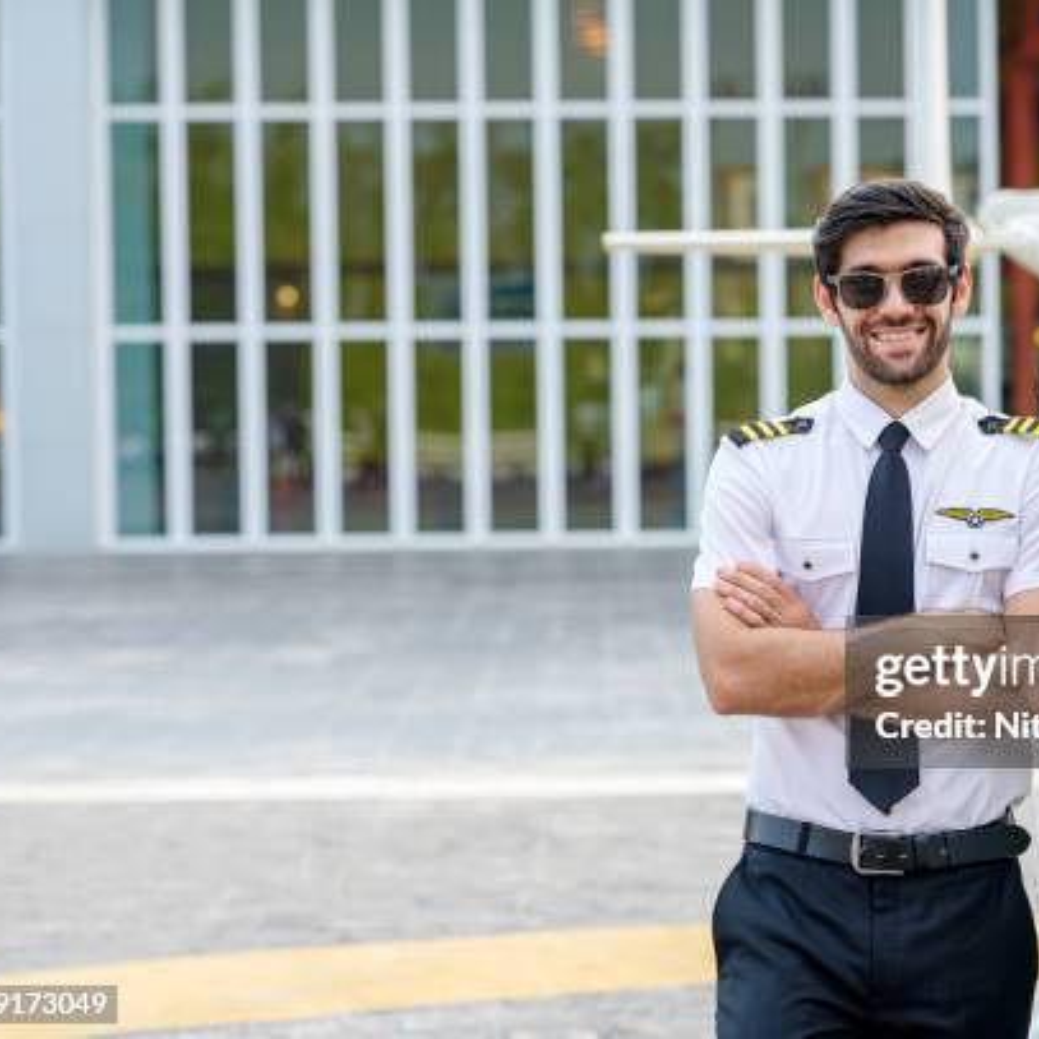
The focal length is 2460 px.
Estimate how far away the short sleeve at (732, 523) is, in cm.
334.2
